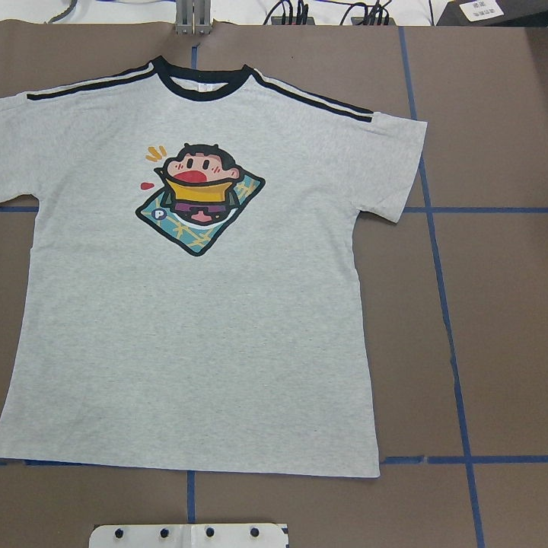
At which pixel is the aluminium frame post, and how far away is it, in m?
(193, 17), 0.992 m
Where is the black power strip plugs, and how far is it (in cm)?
(377, 14), 113.1 cm
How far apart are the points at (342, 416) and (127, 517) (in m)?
0.34
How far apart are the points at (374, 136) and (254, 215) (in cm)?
26.9
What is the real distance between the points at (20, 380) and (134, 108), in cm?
51.4
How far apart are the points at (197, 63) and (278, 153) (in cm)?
24.9
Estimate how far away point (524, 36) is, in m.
1.03
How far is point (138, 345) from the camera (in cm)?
81.5
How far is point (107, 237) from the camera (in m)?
0.87
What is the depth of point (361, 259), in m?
0.87
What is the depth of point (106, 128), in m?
0.95
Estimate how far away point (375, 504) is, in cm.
73.7
